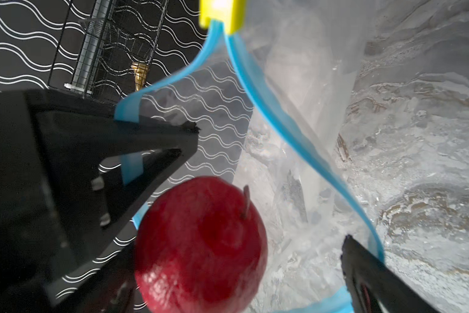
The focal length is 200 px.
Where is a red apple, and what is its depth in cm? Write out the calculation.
Pixel: (202, 251)
Edge pixels: (135, 249), (267, 249)
Apparent size = 267 - 135 = 132 px
Physical size ≈ 5.7 cm
Depth = focal length × physical size / apparent size = 200 × 5.7 / 132 = 8.6 cm
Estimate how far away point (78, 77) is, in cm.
40.7
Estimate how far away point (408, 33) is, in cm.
27.1
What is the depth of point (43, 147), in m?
0.066
